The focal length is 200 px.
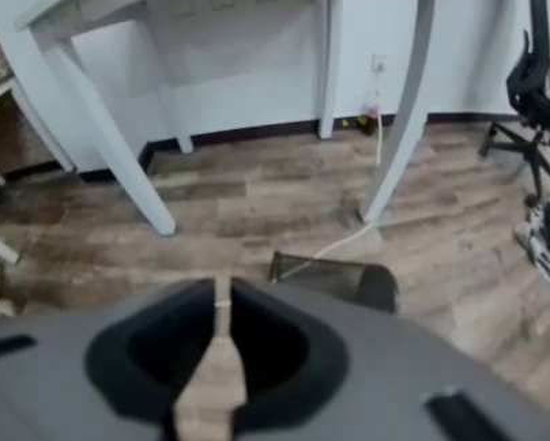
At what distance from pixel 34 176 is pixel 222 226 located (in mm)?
1701

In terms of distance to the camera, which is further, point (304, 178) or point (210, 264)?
point (304, 178)

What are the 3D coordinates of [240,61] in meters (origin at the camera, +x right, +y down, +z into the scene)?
(-0.111, -0.656, 0.684)

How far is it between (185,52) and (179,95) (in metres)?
0.208

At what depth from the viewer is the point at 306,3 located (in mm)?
532

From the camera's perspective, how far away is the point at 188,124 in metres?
0.878

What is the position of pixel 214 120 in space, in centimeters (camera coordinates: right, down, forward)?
(-28.3, -49.2, 89.0)

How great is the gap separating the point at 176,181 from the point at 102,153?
0.507 metres

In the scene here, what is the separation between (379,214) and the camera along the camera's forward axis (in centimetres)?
71.3

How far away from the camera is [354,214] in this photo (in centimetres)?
77.2

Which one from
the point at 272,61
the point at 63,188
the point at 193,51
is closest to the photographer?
the point at 193,51

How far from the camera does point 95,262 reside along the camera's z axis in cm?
60.8

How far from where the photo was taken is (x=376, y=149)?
38.59 inches

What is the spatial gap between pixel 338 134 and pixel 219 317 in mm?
1008

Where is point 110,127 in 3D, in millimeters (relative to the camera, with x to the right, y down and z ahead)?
(-370, -207, 332)

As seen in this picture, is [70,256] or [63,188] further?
[63,188]

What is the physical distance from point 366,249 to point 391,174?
10.18 inches

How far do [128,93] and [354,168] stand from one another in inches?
43.73

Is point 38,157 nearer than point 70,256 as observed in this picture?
No

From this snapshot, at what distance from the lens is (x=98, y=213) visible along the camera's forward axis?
73.6 centimetres

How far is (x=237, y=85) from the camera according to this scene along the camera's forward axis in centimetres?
76.6

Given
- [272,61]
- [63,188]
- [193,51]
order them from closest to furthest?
[193,51]
[272,61]
[63,188]

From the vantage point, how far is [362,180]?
2.840 ft
